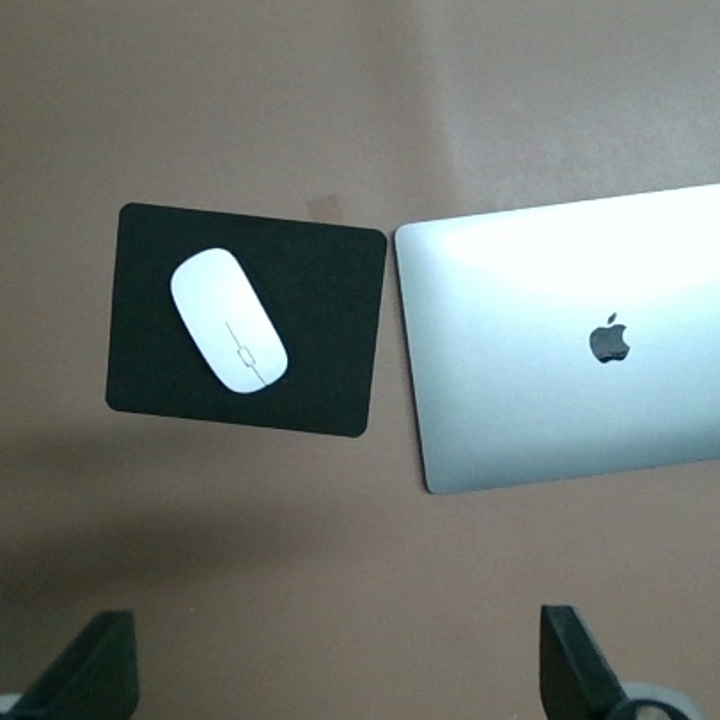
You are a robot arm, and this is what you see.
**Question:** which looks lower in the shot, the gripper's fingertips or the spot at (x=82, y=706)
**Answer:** the spot at (x=82, y=706)

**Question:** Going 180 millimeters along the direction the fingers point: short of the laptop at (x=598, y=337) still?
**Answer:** yes

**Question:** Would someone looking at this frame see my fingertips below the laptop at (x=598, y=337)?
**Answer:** yes

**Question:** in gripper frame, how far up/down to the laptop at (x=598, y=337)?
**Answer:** up 50 millimeters

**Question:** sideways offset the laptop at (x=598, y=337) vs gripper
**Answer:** right 173 millimeters

